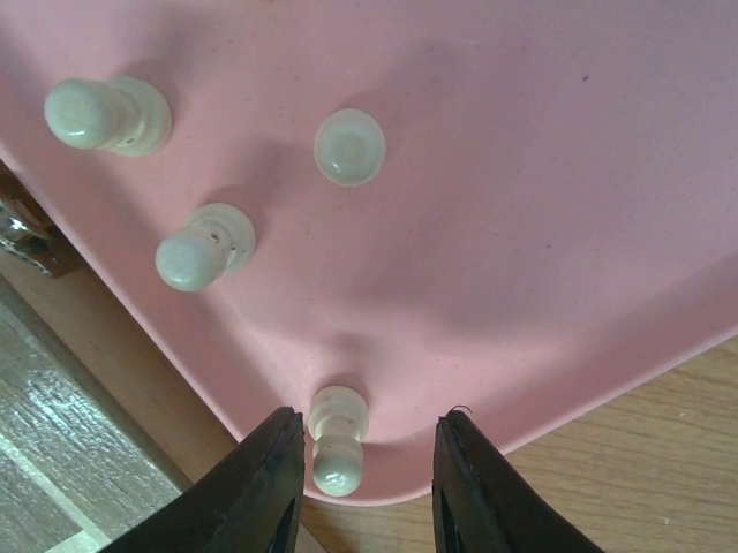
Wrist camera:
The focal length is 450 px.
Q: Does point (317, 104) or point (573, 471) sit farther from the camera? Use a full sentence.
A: Ranking point (317, 104) and point (573, 471) by depth, the farther comes out as point (573, 471).
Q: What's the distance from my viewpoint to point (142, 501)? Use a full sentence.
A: Point (142, 501) is at a depth of 10.3 cm.
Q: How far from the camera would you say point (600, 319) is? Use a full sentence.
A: As far as I can tell, point (600, 319) is 11.6 cm from the camera.
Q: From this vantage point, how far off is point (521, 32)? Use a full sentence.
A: In this image, the depth of point (521, 32) is roughly 9.6 cm.
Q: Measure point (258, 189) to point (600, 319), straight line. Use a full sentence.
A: The segment joining point (258, 189) and point (600, 319) has a length of 9.2 cm.
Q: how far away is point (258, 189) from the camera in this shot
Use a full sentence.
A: Seen from the camera, point (258, 189) lies at a depth of 10.4 cm.
